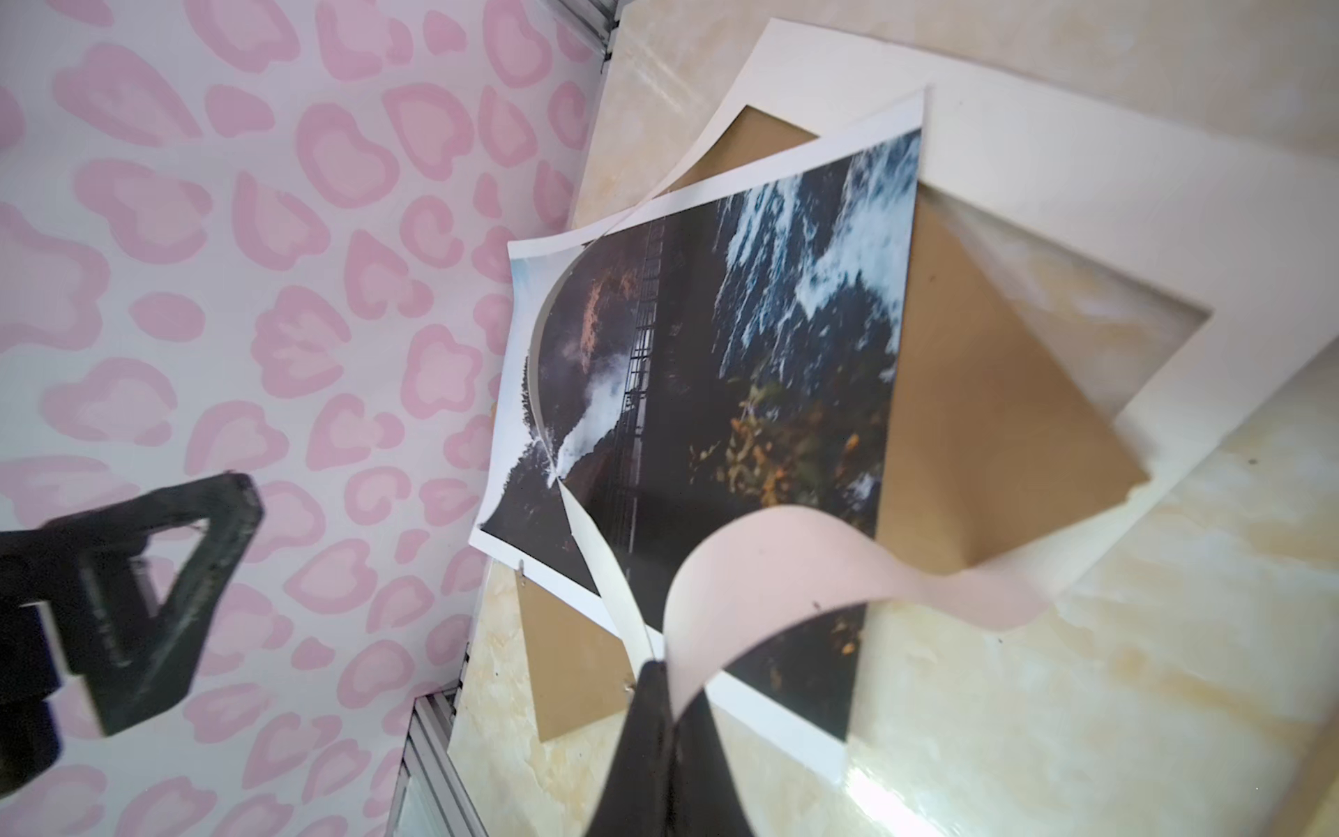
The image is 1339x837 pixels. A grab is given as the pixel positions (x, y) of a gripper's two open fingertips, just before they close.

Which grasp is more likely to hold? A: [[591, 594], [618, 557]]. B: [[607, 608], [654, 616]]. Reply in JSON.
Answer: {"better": "A", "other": "slips"}

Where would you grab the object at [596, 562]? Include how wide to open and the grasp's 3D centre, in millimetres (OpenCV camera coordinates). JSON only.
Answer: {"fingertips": [[612, 633], [647, 589]], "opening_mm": 47, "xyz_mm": [-24, 123, 323]}

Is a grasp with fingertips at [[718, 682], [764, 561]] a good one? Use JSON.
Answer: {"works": true}

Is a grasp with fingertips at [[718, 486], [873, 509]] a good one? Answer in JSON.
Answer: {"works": false, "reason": "misses"}

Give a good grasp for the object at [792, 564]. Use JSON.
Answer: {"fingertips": [[646, 588], [815, 649]]}

